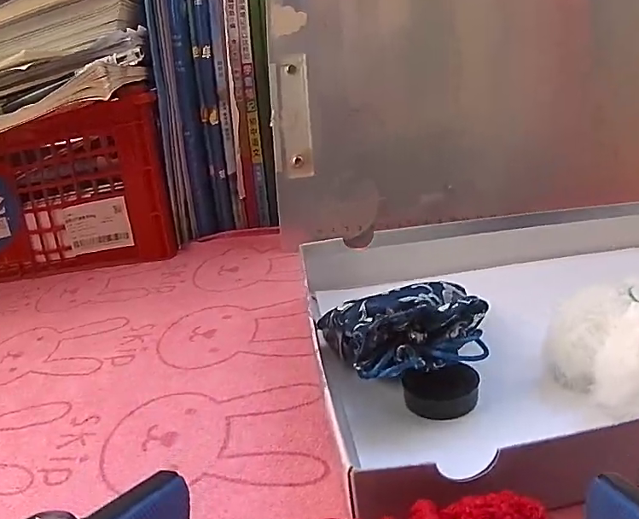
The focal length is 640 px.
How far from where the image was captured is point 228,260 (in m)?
0.492

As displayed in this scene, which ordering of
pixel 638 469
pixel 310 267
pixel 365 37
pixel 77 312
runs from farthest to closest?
pixel 365 37, pixel 77 312, pixel 310 267, pixel 638 469

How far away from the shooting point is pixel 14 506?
0.241 metres

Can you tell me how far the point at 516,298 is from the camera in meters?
0.361

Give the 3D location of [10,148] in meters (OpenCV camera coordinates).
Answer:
(-0.266, -0.100, 0.499)

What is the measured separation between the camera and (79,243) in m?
0.524

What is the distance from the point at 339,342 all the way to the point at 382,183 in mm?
242

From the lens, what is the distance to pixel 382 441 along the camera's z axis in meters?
0.252

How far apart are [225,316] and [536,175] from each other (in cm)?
26.4

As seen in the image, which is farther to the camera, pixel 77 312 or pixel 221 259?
pixel 221 259

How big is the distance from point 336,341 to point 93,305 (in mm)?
243

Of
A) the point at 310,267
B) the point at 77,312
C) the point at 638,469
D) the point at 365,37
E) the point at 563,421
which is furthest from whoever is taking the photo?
the point at 365,37

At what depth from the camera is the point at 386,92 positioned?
19.22 inches

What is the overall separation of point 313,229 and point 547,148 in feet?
0.638

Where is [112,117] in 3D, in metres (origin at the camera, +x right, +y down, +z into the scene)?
(-0.166, -0.115, 0.484)

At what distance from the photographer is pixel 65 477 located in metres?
0.257

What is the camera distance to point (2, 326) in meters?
0.433

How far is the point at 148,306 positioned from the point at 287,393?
16.9 cm

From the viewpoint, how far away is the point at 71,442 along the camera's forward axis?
0.925ft

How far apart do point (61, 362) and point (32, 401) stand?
0.139ft

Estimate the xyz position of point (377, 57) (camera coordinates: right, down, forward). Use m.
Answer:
(0.043, -0.160, 0.488)

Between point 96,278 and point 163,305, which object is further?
point 96,278

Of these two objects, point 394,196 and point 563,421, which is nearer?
point 563,421
